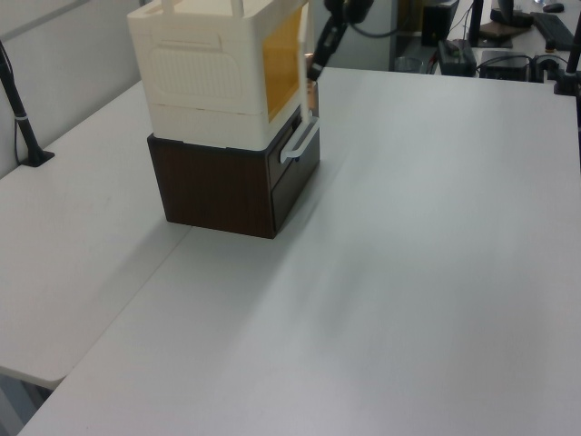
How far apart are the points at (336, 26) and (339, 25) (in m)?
0.005
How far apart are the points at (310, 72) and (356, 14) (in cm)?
13.4
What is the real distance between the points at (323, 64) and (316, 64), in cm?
2.7
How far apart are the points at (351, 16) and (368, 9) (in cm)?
3.1
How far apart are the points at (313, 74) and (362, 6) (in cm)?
15.0
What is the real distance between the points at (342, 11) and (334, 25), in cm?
2.8
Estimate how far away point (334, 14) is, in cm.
89.0
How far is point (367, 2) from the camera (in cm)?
87.6
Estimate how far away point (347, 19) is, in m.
0.890
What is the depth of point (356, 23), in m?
0.900
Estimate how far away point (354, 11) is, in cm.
88.2
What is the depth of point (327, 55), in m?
0.918
